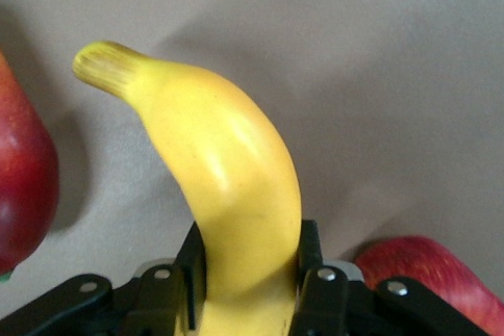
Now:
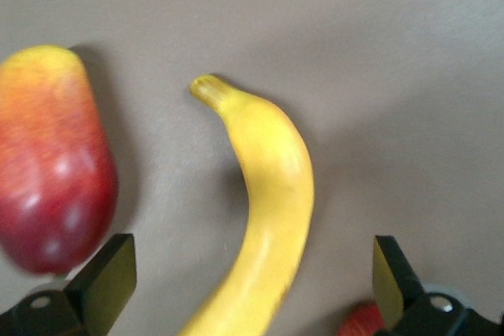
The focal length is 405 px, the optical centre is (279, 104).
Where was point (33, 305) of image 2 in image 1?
on the gripper
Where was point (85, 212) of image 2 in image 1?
[15, 194]
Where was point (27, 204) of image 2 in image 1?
out of view
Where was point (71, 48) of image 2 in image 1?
out of view
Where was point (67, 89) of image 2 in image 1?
out of view
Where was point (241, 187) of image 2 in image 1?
hidden
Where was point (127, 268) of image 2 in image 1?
on the gripper
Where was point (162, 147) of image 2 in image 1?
[107, 105]
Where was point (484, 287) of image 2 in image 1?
out of view
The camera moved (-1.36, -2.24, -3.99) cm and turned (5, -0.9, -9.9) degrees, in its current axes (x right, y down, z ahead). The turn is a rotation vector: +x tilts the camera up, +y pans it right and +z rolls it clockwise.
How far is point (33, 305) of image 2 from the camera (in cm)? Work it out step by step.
In image 1: it moves with the camera, so can't triangulate
Depth ≈ 10.2 cm
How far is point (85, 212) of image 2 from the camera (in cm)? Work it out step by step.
In image 1: (15, 194)
Lens distortion: small
Corrected for the turn = (15, 194) rotated by (-5, 0.9, 9.9) degrees = (5, 183)
Shift in x = 5 - 85 = -80 px
Pixels from centre = 5 - 279 = -274 px
Depth = (focal length * move right - pixels from centre * move ahead) / shift = (405 * (-1.36) - (-274) * (-3.99)) / (-80) = (-550.8 - 1093.26) / (-80) = -1644.06 / (-80) = 20.6 cm
